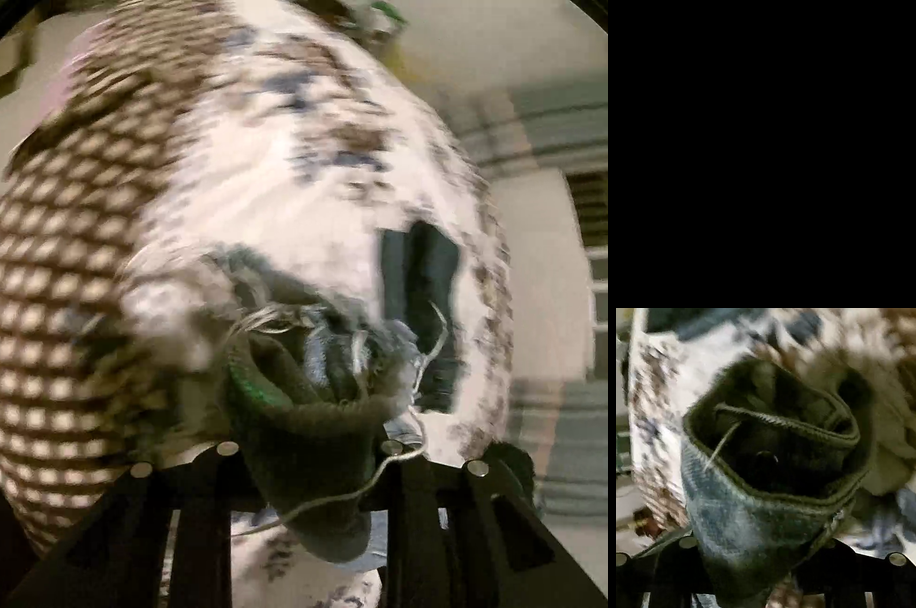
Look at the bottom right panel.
Operator: Tell me by how much point (632, 530) is farther from the camera than point (907, 444). (Unit: mm) Digits only.
Robot: 1526
Operator: Tell me by how much point (649, 442) is farther from the camera than point (685, 397). (Unit: mm) Digits only.
Robot: 214
Operator: Tell me by how much point (664, 371) is farther from the camera than point (819, 333). (Unit: mm) Digits only.
Robot: 285
Operator: Judging from the image, how far is point (632, 530) from point (649, 442)? (Unit: mm) Digits only.
Robot: 1469
Operator: Give me the range from the camera to point (649, 408). (Unit: mm) Digits only.
Robot: 619
Operator: What is the Euclidean distance between point (819, 333) and point (685, 397)? (Unit: mm) Digits only.
Robot: 314
Operator: Report the point-to-point distance between point (649, 408) and point (907, 444). (Unit: mm) Digits only.
Robot: 651
